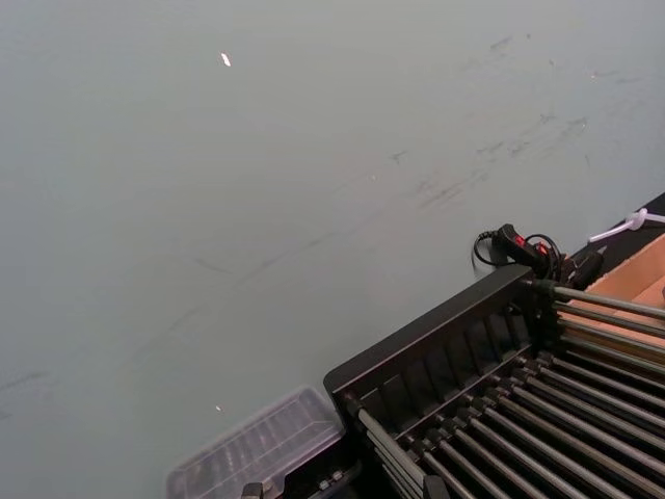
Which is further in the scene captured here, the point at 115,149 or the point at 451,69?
the point at 451,69

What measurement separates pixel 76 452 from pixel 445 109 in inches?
19.71

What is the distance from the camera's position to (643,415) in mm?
297

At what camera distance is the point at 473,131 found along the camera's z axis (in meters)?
0.467

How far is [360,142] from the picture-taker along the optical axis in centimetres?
41.3

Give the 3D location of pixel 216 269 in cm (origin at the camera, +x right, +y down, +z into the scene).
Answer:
(-11.1, 1.9, 38.5)

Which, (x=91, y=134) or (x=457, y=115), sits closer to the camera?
(x=91, y=134)

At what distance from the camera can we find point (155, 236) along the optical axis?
36.2cm

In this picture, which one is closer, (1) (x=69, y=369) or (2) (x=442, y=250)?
(1) (x=69, y=369)

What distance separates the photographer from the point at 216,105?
0.354 m

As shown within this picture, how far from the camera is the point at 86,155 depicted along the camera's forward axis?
33.2cm

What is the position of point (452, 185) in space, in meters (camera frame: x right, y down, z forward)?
(0.133, -0.073, 0.470)

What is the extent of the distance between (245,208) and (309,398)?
0.676 feet

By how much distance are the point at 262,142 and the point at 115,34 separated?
0.455 feet

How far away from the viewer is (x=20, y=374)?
352 millimetres

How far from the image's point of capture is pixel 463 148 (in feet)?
1.528

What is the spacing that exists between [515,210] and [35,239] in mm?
505
